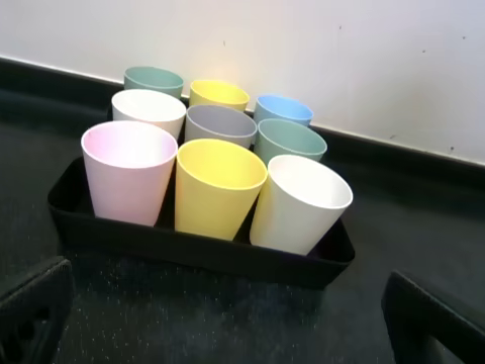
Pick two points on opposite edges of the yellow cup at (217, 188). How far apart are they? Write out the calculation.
Physical size: about 7.1 cm
Edge pixels: (175, 181), (257, 195)
Size in the image = sqrt((257 - 175)^2 + (195 - 181)^2) = 83 px
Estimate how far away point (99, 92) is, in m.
0.513
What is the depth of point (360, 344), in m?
0.265
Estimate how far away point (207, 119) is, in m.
0.402
